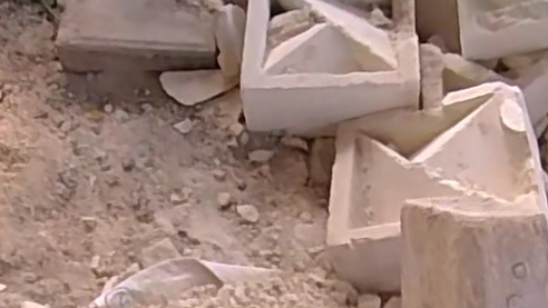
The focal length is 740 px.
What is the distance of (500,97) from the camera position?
798 mm

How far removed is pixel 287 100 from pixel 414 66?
0.475 feet

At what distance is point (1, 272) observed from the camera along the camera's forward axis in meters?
0.784

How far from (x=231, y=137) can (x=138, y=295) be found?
0.251 metres

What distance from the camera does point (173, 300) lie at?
0.731 m

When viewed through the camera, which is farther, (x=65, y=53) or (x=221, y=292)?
(x=65, y=53)

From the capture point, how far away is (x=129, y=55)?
37.42 inches

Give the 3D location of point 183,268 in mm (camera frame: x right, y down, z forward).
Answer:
(-94, 119, 754)

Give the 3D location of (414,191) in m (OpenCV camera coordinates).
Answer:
(0.145, 0.040, 0.782)

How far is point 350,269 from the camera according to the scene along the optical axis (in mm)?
744

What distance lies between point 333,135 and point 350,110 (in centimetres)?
4.8

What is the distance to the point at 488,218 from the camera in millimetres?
399

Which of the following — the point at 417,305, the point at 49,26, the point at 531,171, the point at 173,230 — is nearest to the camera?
the point at 417,305

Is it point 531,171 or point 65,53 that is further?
point 65,53

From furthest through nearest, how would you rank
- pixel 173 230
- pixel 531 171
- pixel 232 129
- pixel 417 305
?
pixel 232 129 > pixel 173 230 > pixel 531 171 > pixel 417 305

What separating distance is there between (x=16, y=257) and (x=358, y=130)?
41.3 centimetres

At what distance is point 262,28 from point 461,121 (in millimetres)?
267

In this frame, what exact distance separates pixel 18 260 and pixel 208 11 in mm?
402

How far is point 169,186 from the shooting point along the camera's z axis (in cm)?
85.8

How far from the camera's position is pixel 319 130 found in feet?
2.899

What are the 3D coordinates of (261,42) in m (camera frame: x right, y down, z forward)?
(-0.016, -0.134, 0.899)

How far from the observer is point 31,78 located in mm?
966
